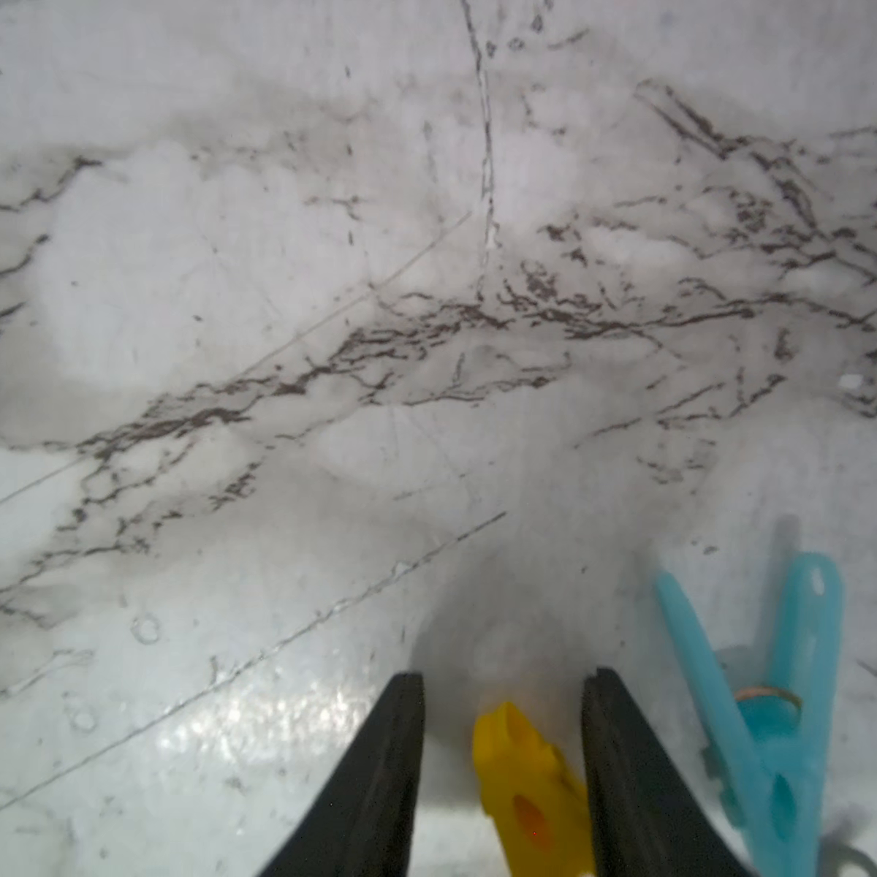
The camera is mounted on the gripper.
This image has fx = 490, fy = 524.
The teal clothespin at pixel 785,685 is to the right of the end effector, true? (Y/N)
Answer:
Y
